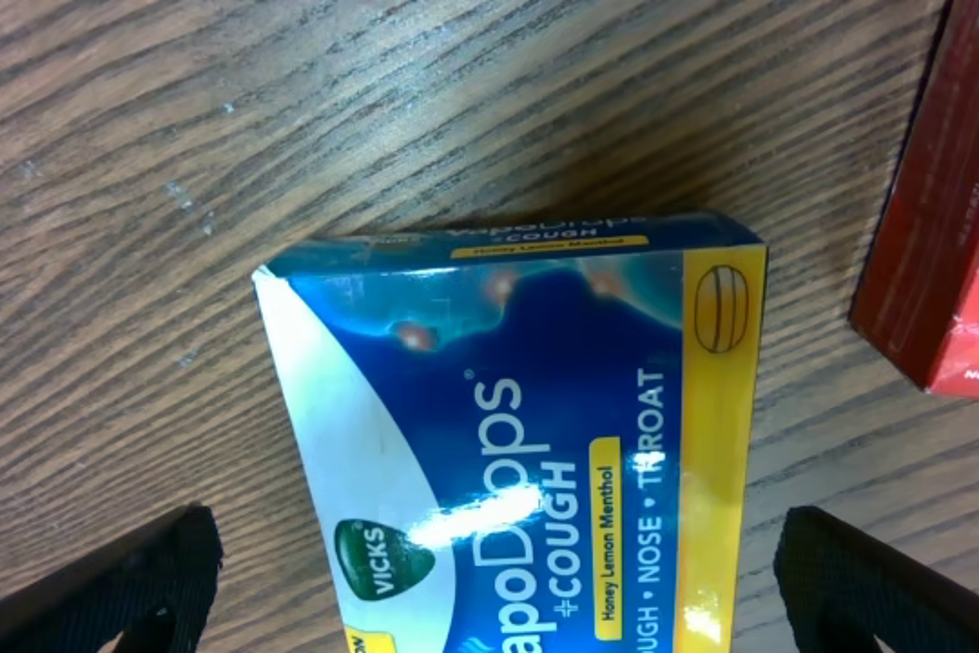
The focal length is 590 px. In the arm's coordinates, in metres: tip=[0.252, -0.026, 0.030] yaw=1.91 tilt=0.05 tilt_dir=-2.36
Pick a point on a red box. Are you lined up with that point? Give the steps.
Red box: pixel (963, 305)
Spot straight below the gripper: (490, 500)
Gap right in the image ≈ 0.071 m
Gap up in the image ≈ 0.037 m
Image right, in the arm's axes = (cos(yaw), sin(yaw)) = (cos(1.91), sin(1.91)) = (-0.333, 0.943)
Image up, in the arm's axes = (-sin(yaw), cos(yaw)) = (-0.943, -0.333)
Move = gap right · image right + gap up · image up = 0.071 · (-0.333, 0.943) + 0.037 · (-0.943, -0.333) = (-0.059, 0.055) m
Target = tip + move = (0.252, -0.026) + (-0.059, 0.055) = (0.193, 0.029) m
Length of the move = √((-0.059)² + 0.055²) = 0.081 m
Lined up (within 0.02 m)? 0.081 ≥ 0.02, so no
